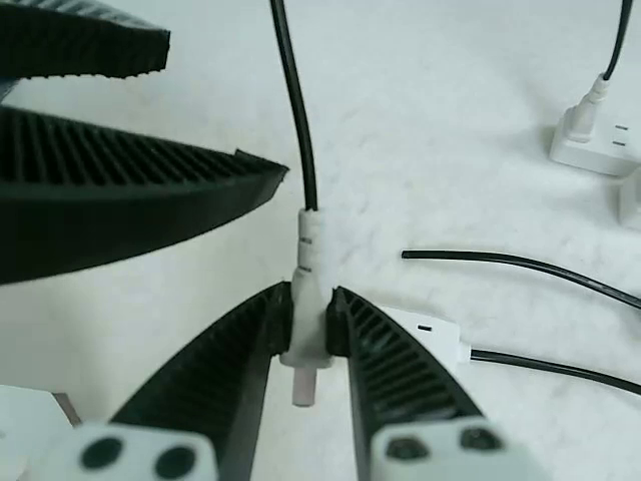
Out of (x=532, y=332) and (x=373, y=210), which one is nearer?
(x=532, y=332)

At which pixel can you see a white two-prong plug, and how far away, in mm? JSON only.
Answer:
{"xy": [307, 345], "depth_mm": 128}

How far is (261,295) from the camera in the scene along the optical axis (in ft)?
0.418

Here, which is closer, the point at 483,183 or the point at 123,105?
the point at 483,183

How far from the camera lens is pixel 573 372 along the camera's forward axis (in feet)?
0.757

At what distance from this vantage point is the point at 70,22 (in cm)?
10.8

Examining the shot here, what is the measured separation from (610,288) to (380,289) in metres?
0.123

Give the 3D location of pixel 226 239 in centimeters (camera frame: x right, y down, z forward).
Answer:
(-5.6, 0.4, 28.8)

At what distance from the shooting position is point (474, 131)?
30.8 cm

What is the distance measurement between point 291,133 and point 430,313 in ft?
0.512

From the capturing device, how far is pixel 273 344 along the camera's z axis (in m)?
0.118

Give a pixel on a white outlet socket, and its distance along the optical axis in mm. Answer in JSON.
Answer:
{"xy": [428, 328], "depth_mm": 248}

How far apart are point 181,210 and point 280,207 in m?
0.199

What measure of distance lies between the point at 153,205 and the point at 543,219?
24.8 centimetres

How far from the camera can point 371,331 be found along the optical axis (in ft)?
0.366

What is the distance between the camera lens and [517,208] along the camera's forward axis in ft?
0.911

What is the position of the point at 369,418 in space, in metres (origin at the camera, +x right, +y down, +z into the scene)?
(0.010, 0.034, 0.085)

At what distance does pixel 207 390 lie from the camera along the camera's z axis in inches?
3.56
